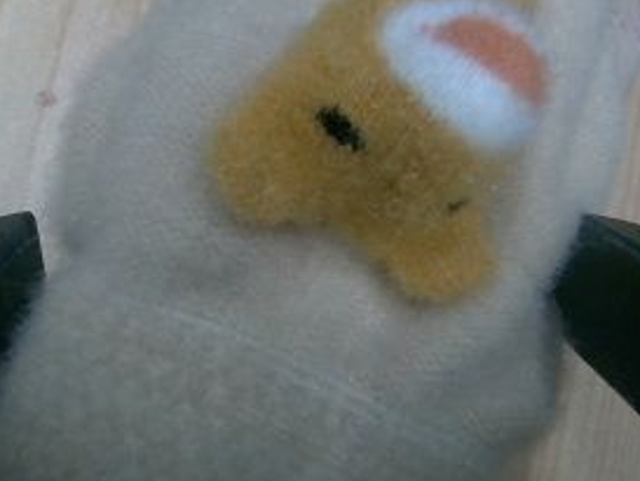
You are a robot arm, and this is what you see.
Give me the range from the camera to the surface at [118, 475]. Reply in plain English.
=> The depth is 5.2 cm.
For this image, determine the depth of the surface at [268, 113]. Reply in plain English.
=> About 6.0 cm from the camera.
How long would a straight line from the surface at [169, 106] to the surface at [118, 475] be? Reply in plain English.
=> 5.0 cm or so.
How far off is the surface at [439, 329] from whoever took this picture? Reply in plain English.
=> Close to 6.2 cm.
